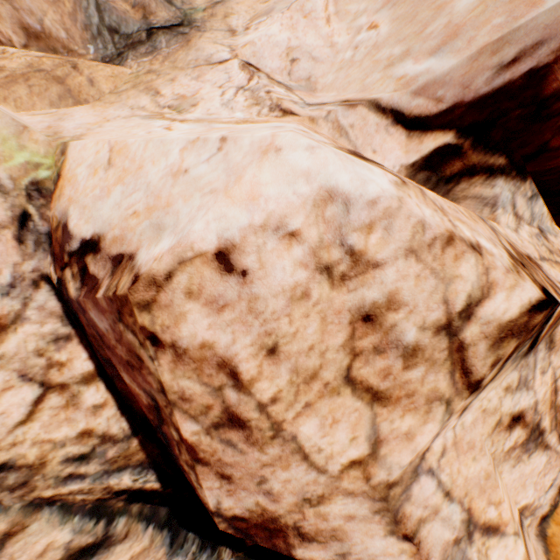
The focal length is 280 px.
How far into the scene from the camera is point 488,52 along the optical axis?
14.6ft

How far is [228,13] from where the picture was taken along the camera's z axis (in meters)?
8.98

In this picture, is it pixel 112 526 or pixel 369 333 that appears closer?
pixel 369 333

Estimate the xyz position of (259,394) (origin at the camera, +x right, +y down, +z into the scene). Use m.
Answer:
(-0.26, 1.42, 3.49)

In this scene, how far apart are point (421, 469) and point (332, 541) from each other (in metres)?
1.75

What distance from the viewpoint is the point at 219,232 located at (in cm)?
316

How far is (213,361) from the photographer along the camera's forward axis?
3.37 metres

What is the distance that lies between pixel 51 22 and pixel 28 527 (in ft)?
42.0

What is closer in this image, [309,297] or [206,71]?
[309,297]

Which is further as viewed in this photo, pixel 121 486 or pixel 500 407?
pixel 121 486

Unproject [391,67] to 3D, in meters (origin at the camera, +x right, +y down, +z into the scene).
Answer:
(2.24, -4.26, 5.62)

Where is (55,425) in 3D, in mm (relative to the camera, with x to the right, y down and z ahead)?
(-4014, 2606, 5008)

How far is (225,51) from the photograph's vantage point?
748 centimetres

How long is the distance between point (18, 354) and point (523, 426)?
8734mm

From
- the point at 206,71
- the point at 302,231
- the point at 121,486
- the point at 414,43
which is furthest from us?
the point at 206,71

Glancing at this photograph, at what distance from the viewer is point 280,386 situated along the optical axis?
11.5ft

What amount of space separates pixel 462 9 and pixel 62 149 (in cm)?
762

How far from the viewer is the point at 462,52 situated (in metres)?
4.66

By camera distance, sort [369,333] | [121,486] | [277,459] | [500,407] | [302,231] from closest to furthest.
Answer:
[302,231], [369,333], [277,459], [500,407], [121,486]

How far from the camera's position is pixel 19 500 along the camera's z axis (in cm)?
491

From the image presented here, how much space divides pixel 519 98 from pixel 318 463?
6349 millimetres

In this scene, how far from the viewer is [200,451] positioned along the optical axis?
393 centimetres

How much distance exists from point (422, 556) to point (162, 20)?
1454cm
